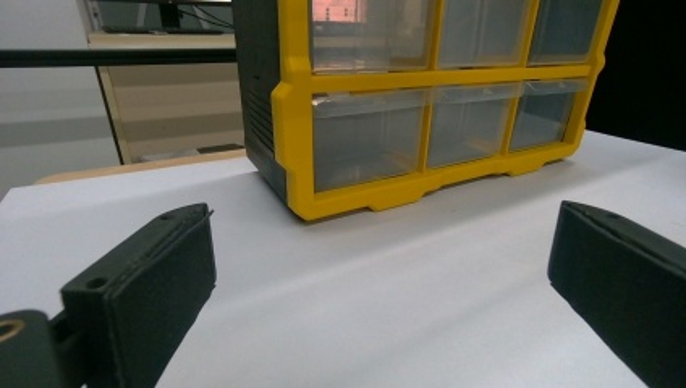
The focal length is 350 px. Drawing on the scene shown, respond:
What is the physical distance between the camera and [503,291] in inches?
8.76

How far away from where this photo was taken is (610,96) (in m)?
0.932

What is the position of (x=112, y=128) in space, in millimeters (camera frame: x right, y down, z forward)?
(-777, -222, 1173)

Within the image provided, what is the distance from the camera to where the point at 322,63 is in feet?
0.824

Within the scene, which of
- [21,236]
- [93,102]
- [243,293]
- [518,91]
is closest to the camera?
[243,293]

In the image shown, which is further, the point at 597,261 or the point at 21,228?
the point at 21,228

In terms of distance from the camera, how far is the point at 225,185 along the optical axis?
0.368m

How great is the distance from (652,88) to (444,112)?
86.9 centimetres

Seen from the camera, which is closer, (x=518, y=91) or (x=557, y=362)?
(x=557, y=362)

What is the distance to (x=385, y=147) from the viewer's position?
1.019 ft

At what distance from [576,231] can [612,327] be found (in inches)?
0.86

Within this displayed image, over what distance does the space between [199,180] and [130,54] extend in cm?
78.1

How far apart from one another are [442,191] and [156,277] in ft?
1.070

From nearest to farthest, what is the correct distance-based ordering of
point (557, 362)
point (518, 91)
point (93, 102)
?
point (557, 362) → point (518, 91) → point (93, 102)

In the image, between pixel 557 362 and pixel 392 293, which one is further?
pixel 392 293

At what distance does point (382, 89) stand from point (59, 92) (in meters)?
1.227

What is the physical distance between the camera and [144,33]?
1.354 m

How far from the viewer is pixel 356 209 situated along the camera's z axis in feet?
1.055

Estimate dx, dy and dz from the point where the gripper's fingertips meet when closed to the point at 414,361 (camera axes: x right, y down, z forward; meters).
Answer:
(0.026, 0.076, 0.061)

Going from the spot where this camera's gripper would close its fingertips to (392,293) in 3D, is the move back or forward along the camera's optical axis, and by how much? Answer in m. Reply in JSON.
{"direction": "forward", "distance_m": 0.107}

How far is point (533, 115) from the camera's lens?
0.398 metres

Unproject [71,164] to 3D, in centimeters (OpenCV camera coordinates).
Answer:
(-90.3, -10.1, 115.8)

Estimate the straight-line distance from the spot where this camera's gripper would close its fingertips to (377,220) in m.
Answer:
0.192

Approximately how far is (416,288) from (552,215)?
0.175 metres

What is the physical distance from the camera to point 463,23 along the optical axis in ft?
0.988

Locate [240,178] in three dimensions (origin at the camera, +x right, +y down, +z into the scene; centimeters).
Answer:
(-11.2, -1.7, 38.3)

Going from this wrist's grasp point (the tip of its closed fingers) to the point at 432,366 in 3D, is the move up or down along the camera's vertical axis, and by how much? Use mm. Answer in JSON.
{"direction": "down", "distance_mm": 77}
